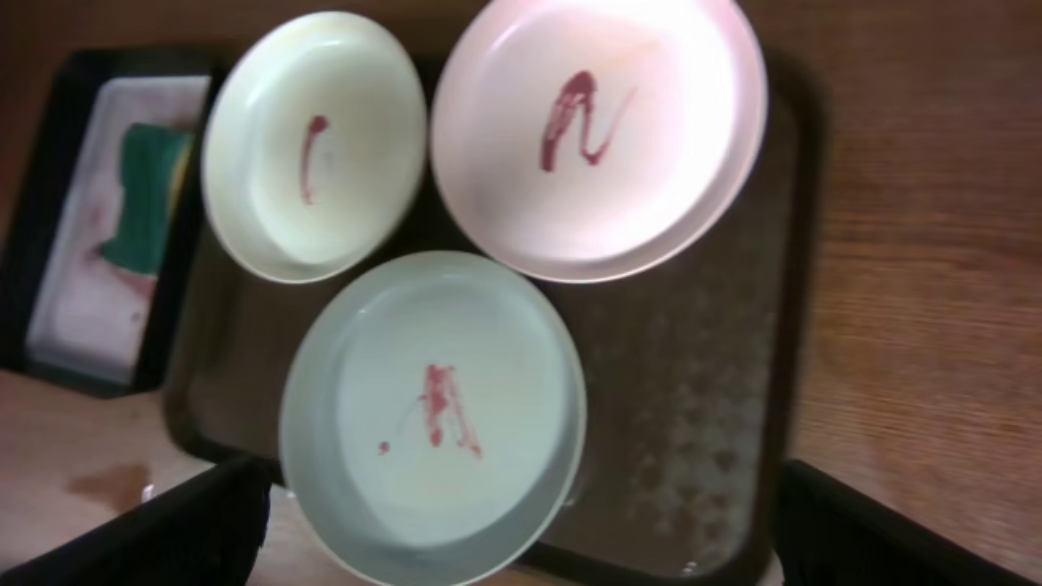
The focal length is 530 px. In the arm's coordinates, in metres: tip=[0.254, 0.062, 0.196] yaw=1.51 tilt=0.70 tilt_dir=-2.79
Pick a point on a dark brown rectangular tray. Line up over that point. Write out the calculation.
Dark brown rectangular tray: pixel (686, 331)
Where the gripper would land: (637, 429)
Offset right in the picture ≈ 0.028 m
Offset up in the picture ≈ 0.052 m
Picture right, in the arm's axes = (cos(yaw), sin(yaw)) = (cos(1.51), sin(1.51)) = (0.061, 0.998)
Picture up, in the arm's axes = (-sin(yaw), cos(yaw)) = (-0.998, 0.061)
Move = offset right × picture right + offset up × picture up = 0.028 × (0.061, 0.998) + 0.052 × (-0.998, 0.061) = (-0.050, 0.031) m
Target = tip + move = (0.254, 0.062) + (-0.050, 0.031) = (0.204, 0.093) m
Distance to move = √((-0.050)² + 0.031²) = 0.059 m
Lined up before moving (within 0.02 m)? 0.059 ≥ 0.02, so no
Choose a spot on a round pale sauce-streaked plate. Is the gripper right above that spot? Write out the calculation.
Round pale sauce-streaked plate: pixel (432, 430)
Where the gripper would land: (637, 429)
Offset right in the picture ≈ -0.117 m
Offset up in the picture ≈ -0.003 m
Picture right, in the arm's axes = (cos(yaw), sin(yaw)) = (cos(1.51), sin(1.51)) = (0.061, 0.998)
Picture up, in the arm's axes = (-sin(yaw), cos(yaw)) = (-0.998, 0.061)
Move = offset right × picture right + offset up × picture up = -0.117 × (0.061, 0.998) + (-0.003) × (-0.998, 0.061) = (-0.004, -0.117) m
Target = tip + move = (0.254, 0.062) + (-0.004, -0.117) = (0.250, -0.055) m
Distance to move = √((-0.004)² + (-0.117)²) = 0.117 m
Lined up (within 0.02 m)? 0.117 ≥ 0.02, so no
